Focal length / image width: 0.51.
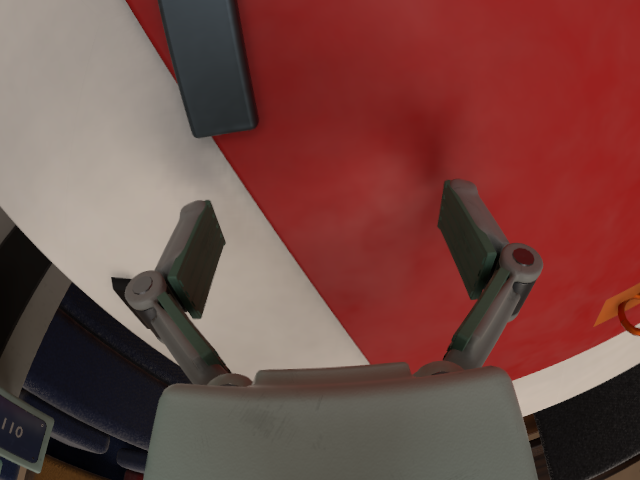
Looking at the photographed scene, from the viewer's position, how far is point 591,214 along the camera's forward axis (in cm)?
16.3

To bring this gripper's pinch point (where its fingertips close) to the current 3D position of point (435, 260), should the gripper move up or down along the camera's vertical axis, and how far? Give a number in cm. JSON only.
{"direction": "down", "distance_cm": 2.5}

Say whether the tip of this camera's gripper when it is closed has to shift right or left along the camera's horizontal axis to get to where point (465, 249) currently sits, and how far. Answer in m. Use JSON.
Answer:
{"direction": "right", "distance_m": 0.049}

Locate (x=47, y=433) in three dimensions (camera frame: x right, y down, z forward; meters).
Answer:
(-0.375, 0.267, 0.278)

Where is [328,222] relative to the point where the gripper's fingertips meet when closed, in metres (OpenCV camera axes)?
(0.001, 0.003, 0.032)

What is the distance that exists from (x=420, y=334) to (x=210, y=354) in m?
0.205

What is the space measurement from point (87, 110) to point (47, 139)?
0.128ft

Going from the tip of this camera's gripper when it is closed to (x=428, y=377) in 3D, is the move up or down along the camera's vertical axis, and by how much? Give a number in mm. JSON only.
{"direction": "down", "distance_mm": 38}

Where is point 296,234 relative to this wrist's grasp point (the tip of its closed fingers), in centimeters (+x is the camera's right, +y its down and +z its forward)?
(-1.6, 0.9, 3.7)

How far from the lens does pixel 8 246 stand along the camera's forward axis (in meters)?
0.465

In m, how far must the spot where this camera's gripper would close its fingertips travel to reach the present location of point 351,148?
0.030

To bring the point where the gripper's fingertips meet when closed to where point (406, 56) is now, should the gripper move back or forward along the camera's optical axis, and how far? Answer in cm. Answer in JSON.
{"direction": "back", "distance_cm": 2.5}

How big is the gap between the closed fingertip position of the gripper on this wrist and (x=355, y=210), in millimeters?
31

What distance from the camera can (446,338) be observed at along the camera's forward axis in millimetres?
252

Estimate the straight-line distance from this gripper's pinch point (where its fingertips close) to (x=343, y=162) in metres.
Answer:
0.025

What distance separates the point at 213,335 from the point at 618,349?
60.8cm

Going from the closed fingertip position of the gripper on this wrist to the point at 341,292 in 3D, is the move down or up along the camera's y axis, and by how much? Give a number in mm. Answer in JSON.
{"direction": "down", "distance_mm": 46}

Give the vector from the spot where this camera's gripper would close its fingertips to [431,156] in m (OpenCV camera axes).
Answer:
(0.048, -0.026, 0.006)

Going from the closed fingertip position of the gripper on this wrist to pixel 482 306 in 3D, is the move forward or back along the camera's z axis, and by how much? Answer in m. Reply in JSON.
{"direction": "back", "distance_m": 0.057}

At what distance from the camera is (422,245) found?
0.589 ft
